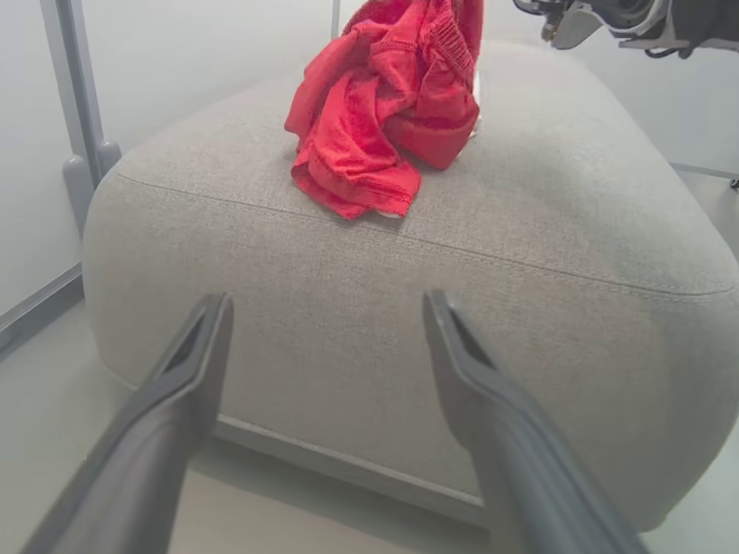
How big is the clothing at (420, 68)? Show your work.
Real span ≈ 19.9 cm
Edge pixels: (306, 194), (482, 0)
Apparent span = √((482 - 306)² + (194 - 0)²) = 262 px
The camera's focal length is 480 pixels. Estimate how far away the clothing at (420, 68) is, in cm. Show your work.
Depth = focal length · real span / apparent span = 480 · 19.9 / 262 = 36.5 cm
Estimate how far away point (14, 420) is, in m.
0.585
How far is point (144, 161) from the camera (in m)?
0.423
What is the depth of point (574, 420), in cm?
33.6
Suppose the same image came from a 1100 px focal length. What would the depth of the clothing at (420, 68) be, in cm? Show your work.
Depth = focal length · real span / apparent span = 1100 · 19.9 / 262 = 83.5 cm
